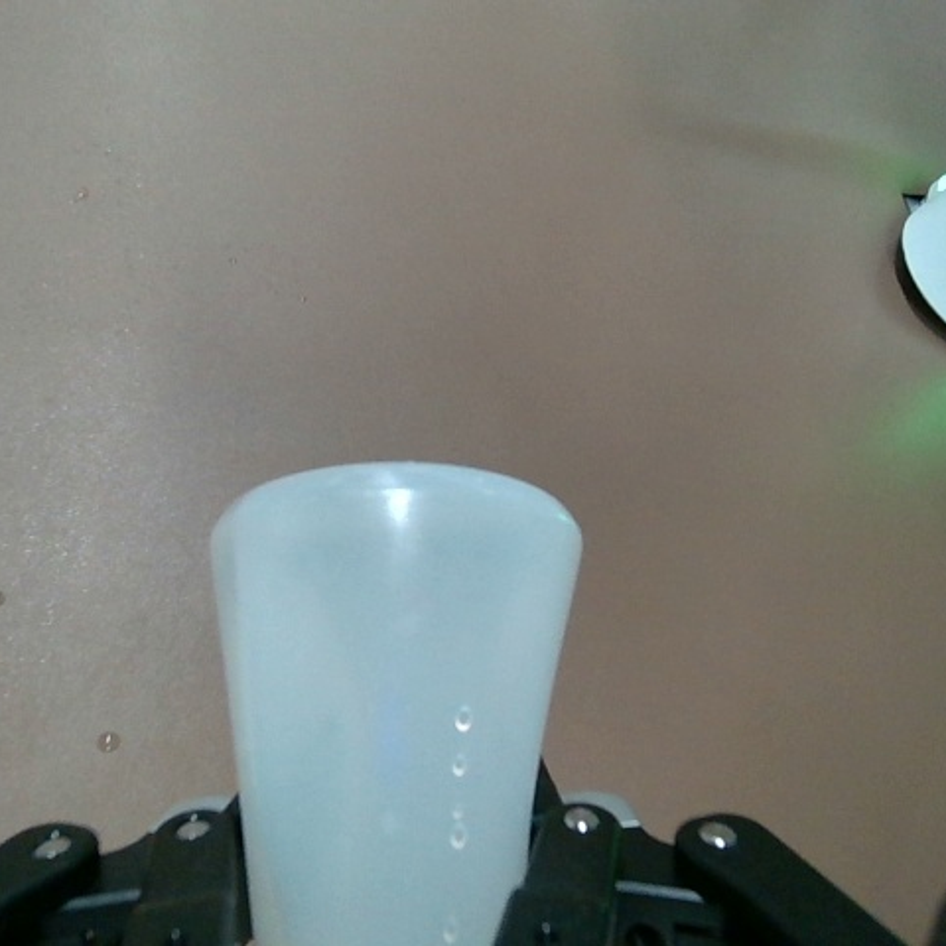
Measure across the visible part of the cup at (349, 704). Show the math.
Physical size ≈ 5.3 cm
Endpoints: (229, 704), (546, 704)
Size in pixels = 546 − 229 = 317 px
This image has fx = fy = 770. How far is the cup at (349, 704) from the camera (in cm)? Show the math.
Distance = focal length × physical size ÷ size in pixels = 770 × 5.3 ÷ 317 = 12.9 cm
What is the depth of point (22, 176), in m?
0.379
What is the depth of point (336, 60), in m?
0.474
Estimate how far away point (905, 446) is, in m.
0.471
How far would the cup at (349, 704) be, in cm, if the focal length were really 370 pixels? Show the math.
Distance = focal length × physical size ÷ size in pixels = 370 × 5.3 ÷ 317 = 6.2 cm
